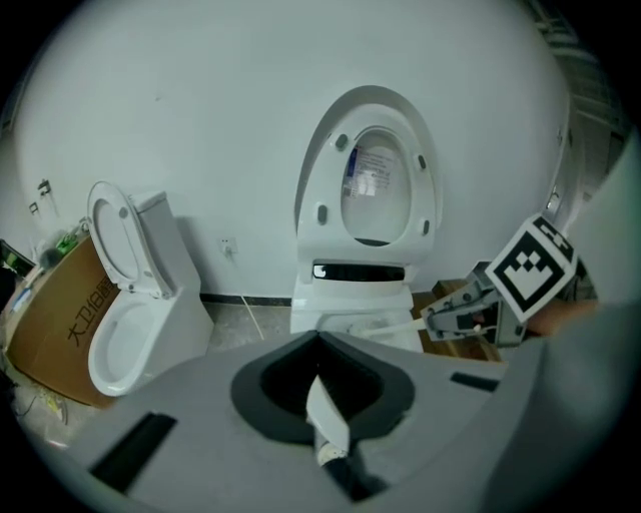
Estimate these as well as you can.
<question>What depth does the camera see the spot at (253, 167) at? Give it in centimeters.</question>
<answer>42.6 cm</answer>
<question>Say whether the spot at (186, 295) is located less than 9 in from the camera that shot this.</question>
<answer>no</answer>
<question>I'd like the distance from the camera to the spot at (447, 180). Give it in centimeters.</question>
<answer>48.5 cm</answer>
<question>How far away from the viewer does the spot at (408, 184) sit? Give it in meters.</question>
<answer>0.369 m</answer>
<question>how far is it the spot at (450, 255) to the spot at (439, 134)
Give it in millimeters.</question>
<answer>706 mm</answer>
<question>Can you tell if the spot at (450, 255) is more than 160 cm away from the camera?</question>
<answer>no</answer>
